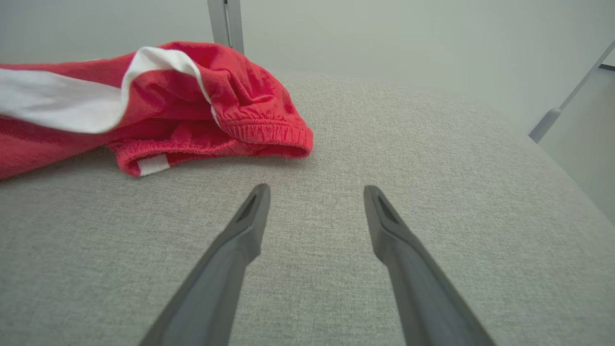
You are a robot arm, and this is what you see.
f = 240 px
How far from the camera would you say the spot at x=288, y=82 is, in m?
About 0.32 m.
Estimate depth: the garment at x=192, y=96. In m, please.
About 0.16 m.
How far is the spot at x=473, y=268 from me, looking through this camera, in m?
About 0.15 m.
